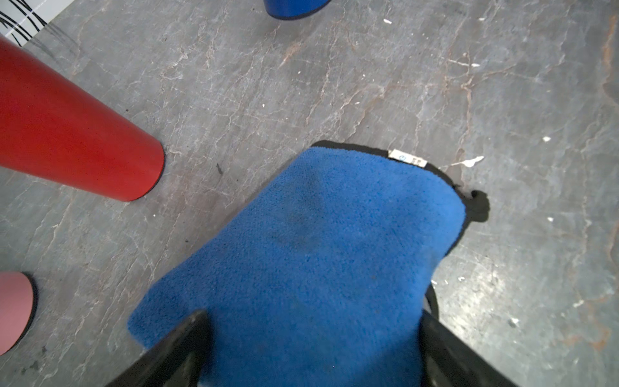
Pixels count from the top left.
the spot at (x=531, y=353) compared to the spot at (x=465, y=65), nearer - The spot at (x=531, y=353)
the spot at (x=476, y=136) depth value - 6.7 inches
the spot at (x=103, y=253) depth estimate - 7.6 inches
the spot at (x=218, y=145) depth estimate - 8.1 inches
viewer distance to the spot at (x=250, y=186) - 7.4 inches
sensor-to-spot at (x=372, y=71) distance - 7.9 inches
